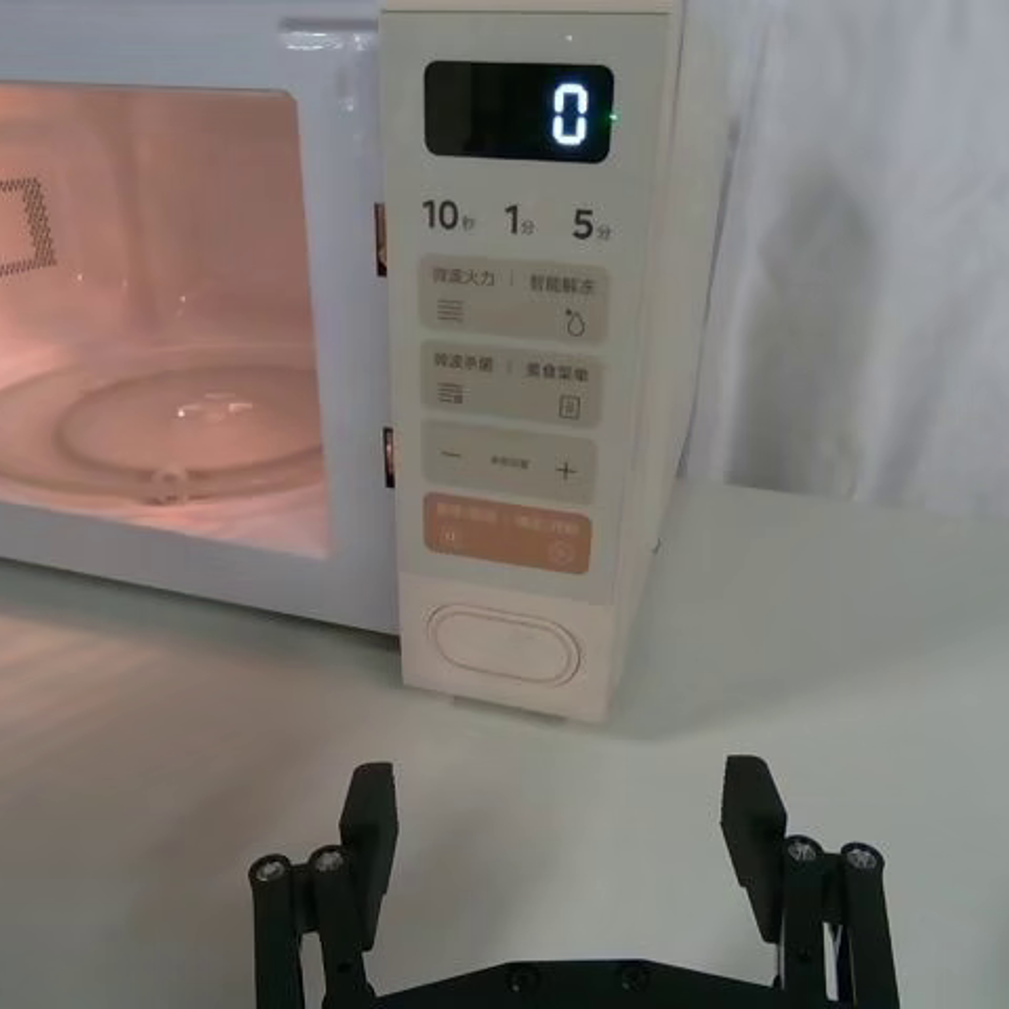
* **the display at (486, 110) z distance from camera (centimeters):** 22.4
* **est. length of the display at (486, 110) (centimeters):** 5.3
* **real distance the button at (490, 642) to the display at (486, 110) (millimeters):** 176
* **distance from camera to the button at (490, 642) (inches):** 12.0
